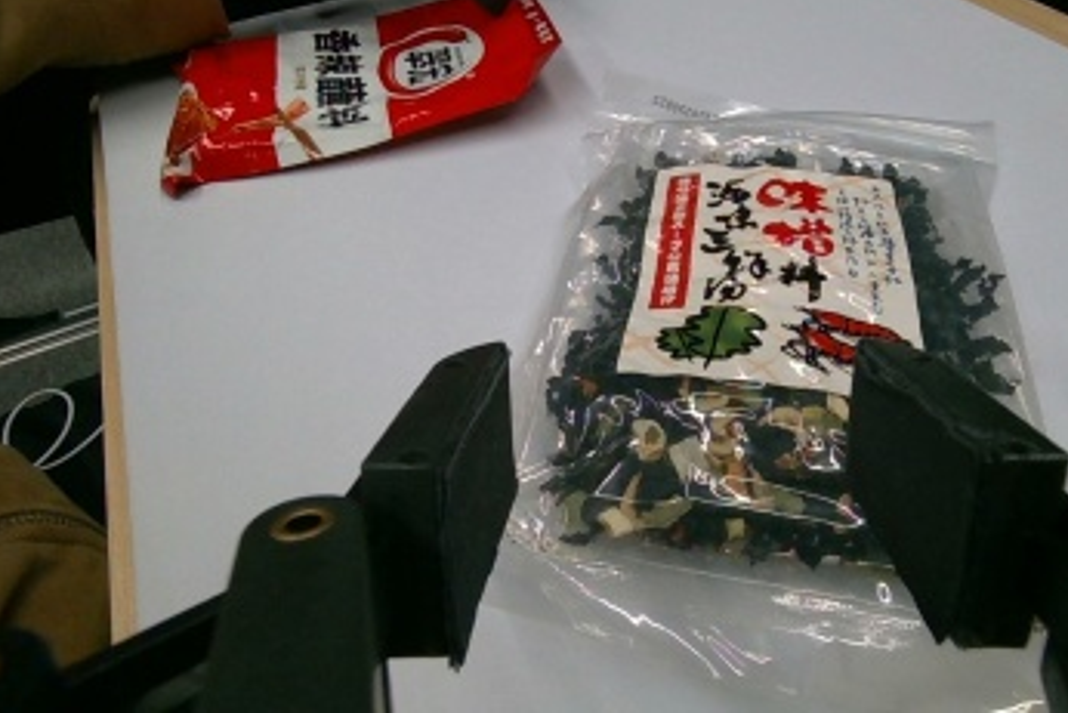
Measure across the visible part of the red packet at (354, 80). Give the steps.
True size ≈ 20.5 cm
Edges: (174, 125), (557, 31)
Apparent size = √((557 - 174)² + (125 - 31)²) = 394 px
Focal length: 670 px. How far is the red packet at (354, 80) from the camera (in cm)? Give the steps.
Depth = focal length × true size / apparent size = 670 × 20.5 / 394 = 34.9 cm
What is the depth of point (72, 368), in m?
1.125
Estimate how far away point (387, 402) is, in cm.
24.7
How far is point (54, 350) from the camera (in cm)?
115.0
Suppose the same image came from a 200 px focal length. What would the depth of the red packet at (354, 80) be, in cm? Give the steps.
Depth = focal length × true size / apparent size = 200 × 20.5 / 394 = 10.4 cm
